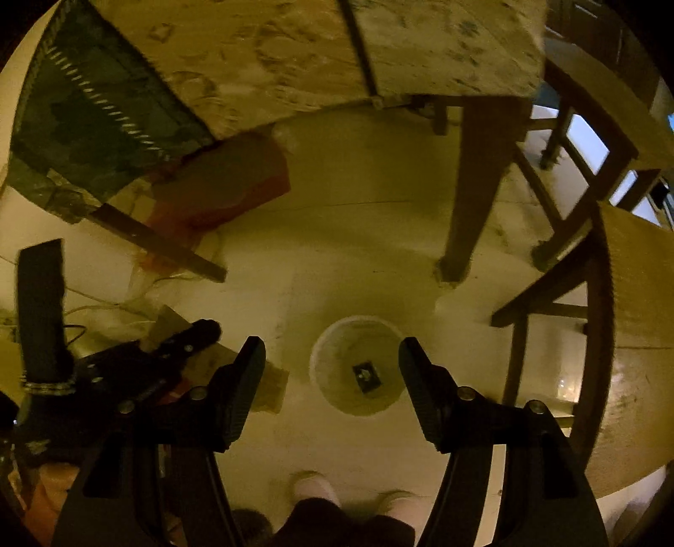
What distance is pixel (338, 237) from the camera at?
Answer: 26.3 in
how far away is pixel (311, 459) from pixel (362, 206)
Answer: 26.2 in
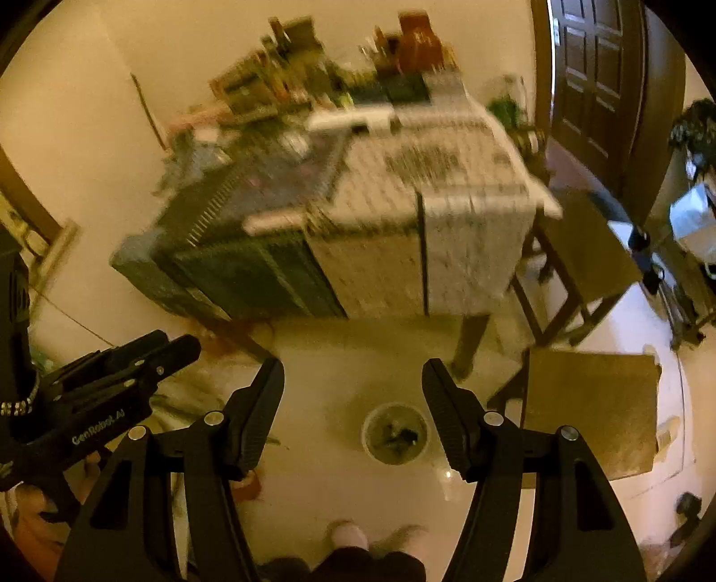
What distance is pixel (319, 62) from the camera at?
Answer: 18.2 in
how far away is pixel (308, 334) from pixel (249, 235)
Answer: 28.6 in
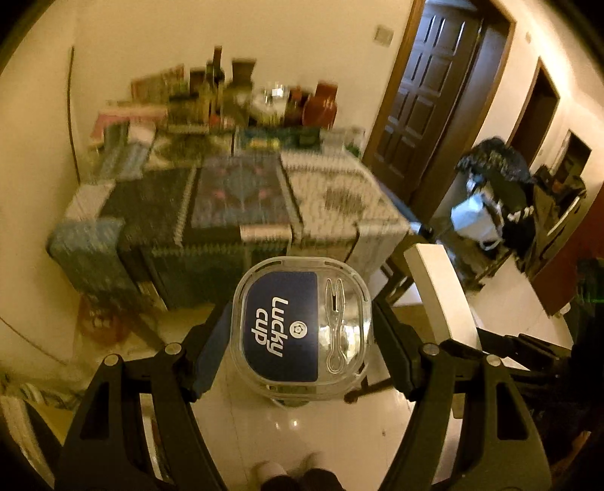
What distance is pixel (465, 325) from the camera at?
Answer: 5.6 in
how far away is pixel (465, 325) from pixel (476, 177)
Answer: 59.8 in
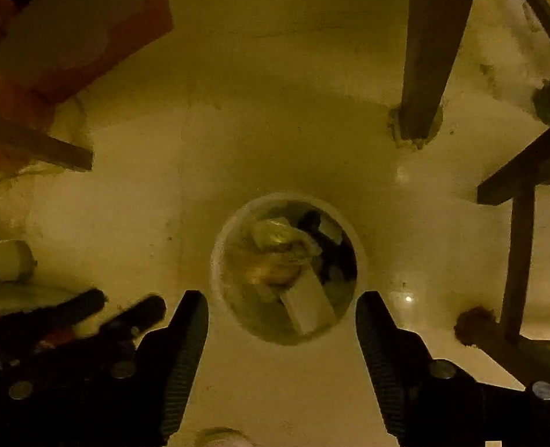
What distance is pixel (108, 202) from the camera at?
Answer: 26.2 in
how far away is pixel (332, 391) from pixel (152, 98)
Answer: 25.0 in
